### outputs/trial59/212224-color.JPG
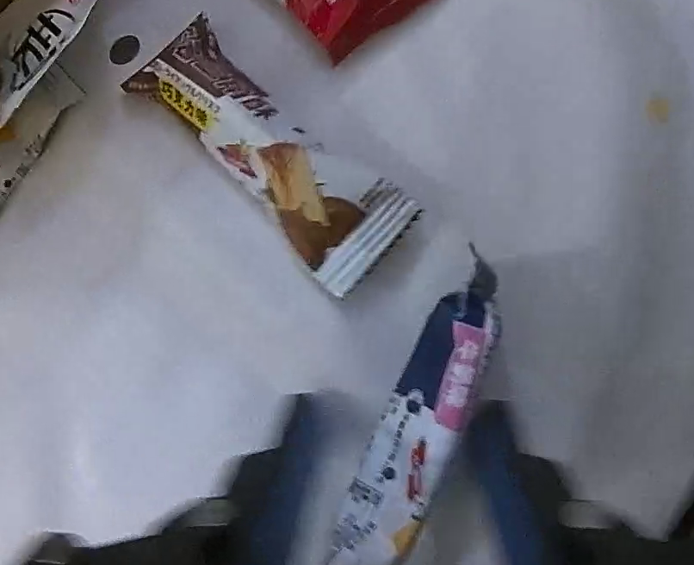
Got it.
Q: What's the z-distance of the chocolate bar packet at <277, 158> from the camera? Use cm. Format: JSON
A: {"value_cm": 11.8}
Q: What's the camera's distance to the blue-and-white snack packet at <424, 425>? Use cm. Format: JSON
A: {"value_cm": 10.3}
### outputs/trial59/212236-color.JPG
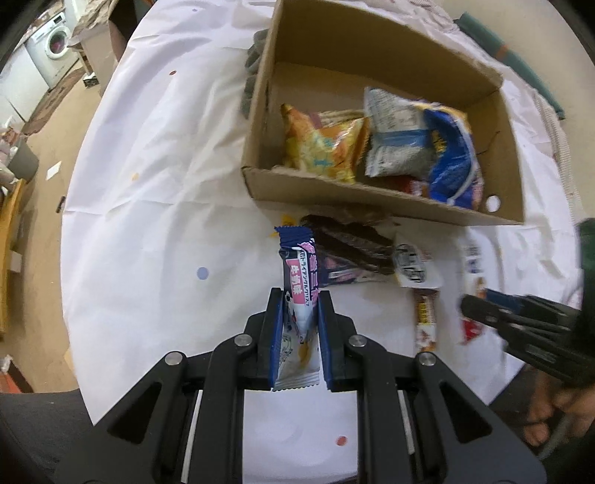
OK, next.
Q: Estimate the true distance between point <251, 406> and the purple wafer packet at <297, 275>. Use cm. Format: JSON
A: {"value_cm": 13.2}
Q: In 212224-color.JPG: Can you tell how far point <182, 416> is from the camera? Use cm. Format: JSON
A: {"value_cm": 12.8}
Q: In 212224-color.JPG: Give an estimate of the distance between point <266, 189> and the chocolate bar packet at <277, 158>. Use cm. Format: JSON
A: {"value_cm": 0.8}
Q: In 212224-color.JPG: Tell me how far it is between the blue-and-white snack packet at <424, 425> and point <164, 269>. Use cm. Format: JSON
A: {"value_cm": 7.6}
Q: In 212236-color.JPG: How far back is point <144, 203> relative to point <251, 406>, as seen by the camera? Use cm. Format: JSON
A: {"value_cm": 3.4}
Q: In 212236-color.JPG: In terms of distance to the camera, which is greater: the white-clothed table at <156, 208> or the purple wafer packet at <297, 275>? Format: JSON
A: {"value": "white-clothed table"}
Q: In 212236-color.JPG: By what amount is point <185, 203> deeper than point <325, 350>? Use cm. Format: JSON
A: {"value_cm": 11.0}
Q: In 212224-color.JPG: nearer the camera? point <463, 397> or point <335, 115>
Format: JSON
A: {"value": "point <463, 397>"}
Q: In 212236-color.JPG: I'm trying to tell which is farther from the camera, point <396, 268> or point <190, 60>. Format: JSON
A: {"value": "point <190, 60>"}
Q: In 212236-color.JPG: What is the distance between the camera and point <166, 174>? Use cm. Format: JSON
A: {"value_cm": 19.5}
